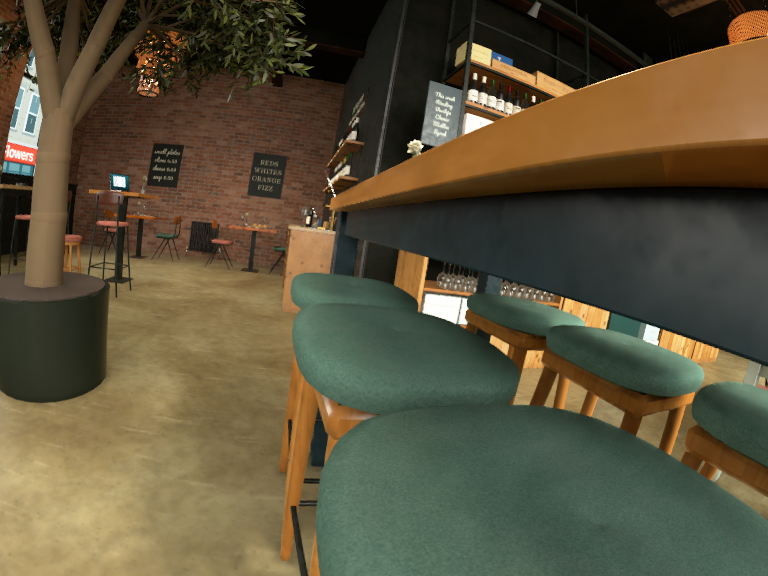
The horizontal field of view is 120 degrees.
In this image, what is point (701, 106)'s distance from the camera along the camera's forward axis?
9.4cm

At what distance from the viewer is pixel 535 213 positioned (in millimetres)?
281

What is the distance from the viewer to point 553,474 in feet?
0.747

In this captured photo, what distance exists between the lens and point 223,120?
6408 mm

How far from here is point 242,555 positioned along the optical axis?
0.823 meters

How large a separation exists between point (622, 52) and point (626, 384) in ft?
16.015

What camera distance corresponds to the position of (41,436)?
37.51 inches

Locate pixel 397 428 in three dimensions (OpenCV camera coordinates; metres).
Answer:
(0.011, 0.113, 0.283)

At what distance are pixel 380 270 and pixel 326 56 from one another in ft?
15.419

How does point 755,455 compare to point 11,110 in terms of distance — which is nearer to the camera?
point 755,455

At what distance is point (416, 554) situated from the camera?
150mm

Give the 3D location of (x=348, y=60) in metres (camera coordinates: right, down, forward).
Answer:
(-0.633, -4.054, 5.680)

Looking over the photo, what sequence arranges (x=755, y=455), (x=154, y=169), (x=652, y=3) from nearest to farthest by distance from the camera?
(x=755, y=455) < (x=652, y=3) < (x=154, y=169)

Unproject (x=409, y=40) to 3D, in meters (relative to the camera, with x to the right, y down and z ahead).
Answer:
(0.238, -2.307, 2.891)

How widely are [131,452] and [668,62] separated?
1.683 metres

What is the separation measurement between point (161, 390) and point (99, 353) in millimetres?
393

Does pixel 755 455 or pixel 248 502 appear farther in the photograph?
pixel 248 502

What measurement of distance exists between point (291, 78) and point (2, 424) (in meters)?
7.525

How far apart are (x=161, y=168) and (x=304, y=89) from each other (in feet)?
10.980

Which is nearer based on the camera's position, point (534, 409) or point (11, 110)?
point (534, 409)

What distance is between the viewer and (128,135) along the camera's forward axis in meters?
5.898

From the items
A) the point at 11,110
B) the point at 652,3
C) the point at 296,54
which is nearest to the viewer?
the point at 296,54

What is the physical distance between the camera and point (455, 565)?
0.142 metres
